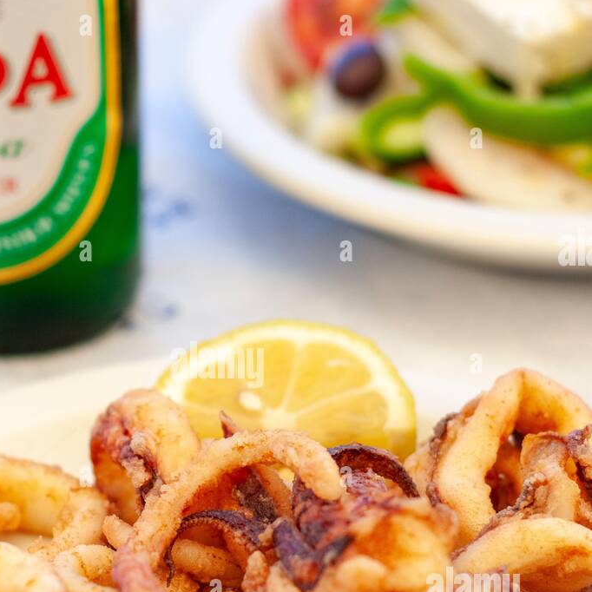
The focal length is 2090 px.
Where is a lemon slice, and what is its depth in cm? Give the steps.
Position in the image: (295, 385)
Opposite edges: (167, 368), (414, 402)
Span in pixels = √((414 - 167)² + (402 - 368)²) = 249 px
Physical span ≈ 5.2 cm
Depth = focal length × physical span / span in pixels = 2090 × 5.2 / 249 = 43.6 cm
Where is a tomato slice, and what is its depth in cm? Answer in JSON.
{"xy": [329, 16], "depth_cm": 64.2}
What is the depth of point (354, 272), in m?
0.57
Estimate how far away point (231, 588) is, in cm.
38.8
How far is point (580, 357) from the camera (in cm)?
52.4
